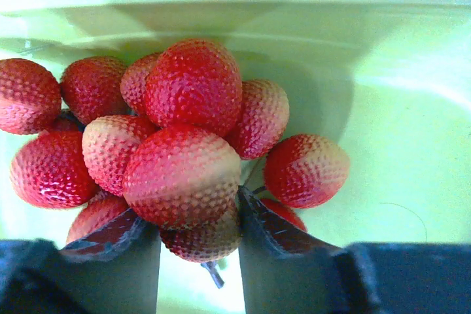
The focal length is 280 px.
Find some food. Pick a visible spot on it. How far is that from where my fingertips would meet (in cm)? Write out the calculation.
Where the fingertips would meet: pixel (200, 190), depth ≈ 14.9 cm
Food: pixel (13, 87), depth ≈ 12.2 cm
Ahead = object depth − fingertip depth = 12.2 − 14.9 = -2.7 cm
Right of the fingertips ≈ -8.2 cm
Down from the fingertips ≈ -4.8 cm
Straight-line distance = √(ahead² + right² + down²) = √((-2.7)² + (-8.2)² + (-4.8)²) = 9.9 cm
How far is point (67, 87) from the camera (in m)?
0.136
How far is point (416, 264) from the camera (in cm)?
3.3
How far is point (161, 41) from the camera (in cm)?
14.6
